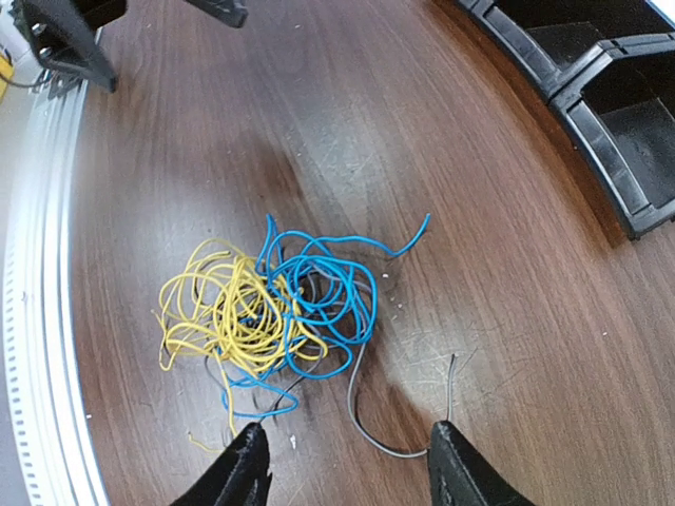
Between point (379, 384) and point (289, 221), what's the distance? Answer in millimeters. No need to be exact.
~128 mm
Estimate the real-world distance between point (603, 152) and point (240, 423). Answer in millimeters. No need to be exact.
~312 mm
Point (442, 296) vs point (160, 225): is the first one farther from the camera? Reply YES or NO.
NO
